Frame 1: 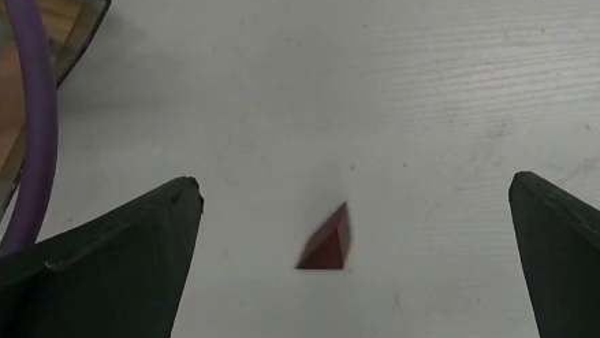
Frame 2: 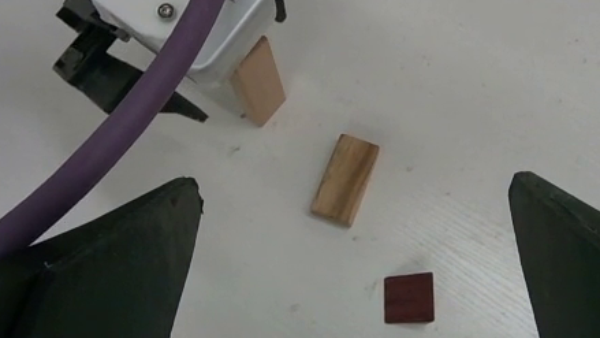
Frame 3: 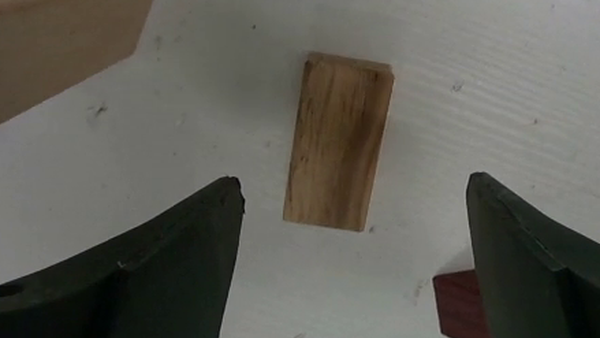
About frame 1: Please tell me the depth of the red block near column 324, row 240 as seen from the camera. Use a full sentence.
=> From where the picture was taken, the red block near column 324, row 240 is about 336 mm away.
